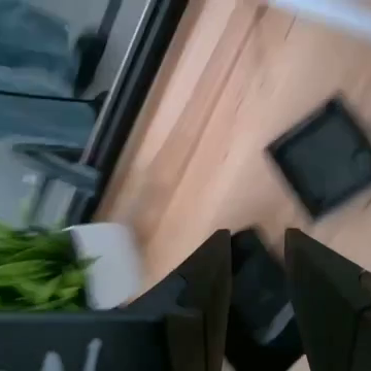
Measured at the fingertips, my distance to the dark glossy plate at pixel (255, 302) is 128 mm.
